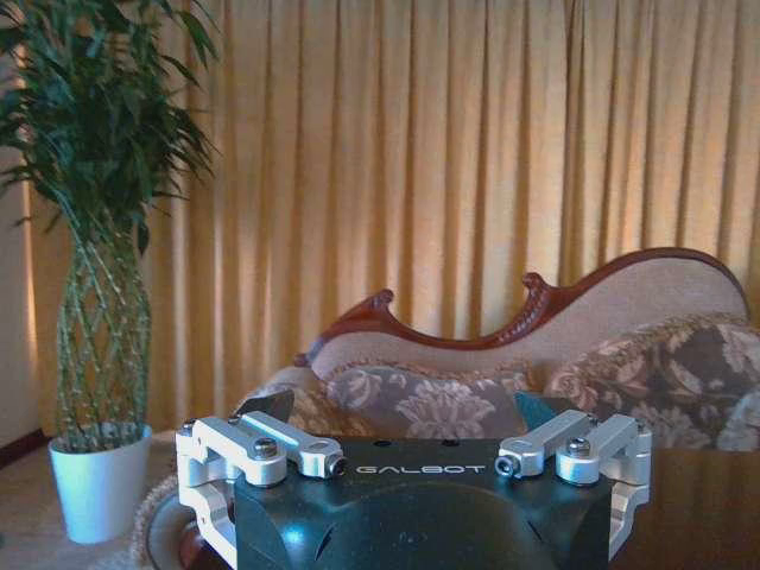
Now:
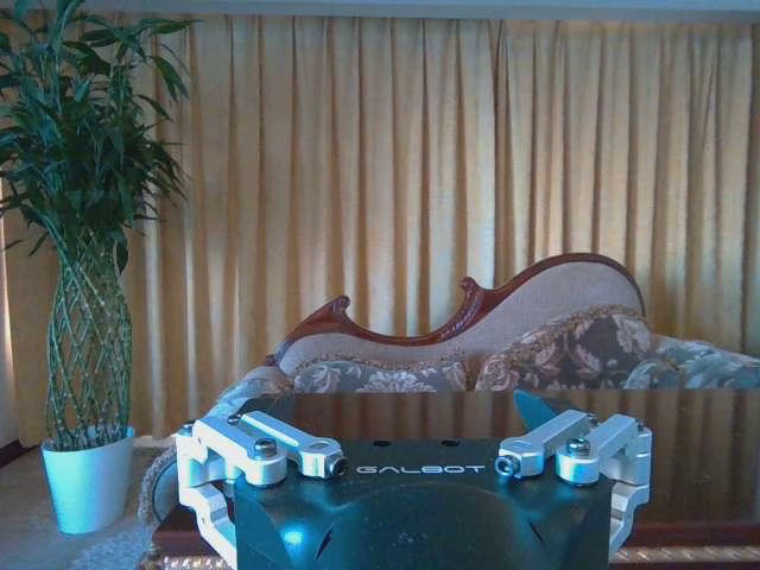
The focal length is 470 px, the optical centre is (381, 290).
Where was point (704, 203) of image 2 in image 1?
out of view
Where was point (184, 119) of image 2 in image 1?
[216, 87]
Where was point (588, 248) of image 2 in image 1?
[672, 243]
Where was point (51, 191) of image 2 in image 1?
[63, 162]
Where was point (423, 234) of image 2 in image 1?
[478, 222]
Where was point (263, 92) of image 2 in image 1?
[302, 58]
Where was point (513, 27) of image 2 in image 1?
out of view
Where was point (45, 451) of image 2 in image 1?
[53, 452]
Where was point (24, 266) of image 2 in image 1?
[46, 244]
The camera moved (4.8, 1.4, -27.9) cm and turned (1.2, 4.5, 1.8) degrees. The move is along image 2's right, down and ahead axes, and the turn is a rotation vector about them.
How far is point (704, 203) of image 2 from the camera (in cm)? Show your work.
In image 1: out of view, so can't triangulate
Depth ~ 267.1 cm
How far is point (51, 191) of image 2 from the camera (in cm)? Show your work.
In image 1: (63, 162)
Lens distortion: small
Without the rotation = (63, 162) rotated by (-1.2, -4.5, -1.8) degrees = (4, 176)
Parallax in x = 4 - 51 = -47 px
Pixels from centre = 4 - 381 = -377 px
Depth = (focal length * move right - pixels from centre * move ahead) / parallax = (470 * 4.8 - (-377) * (-27.9)) / (-47) = (2256 - 10518.3) / (-47) = -8262.3 / (-47) = 175.8 cm
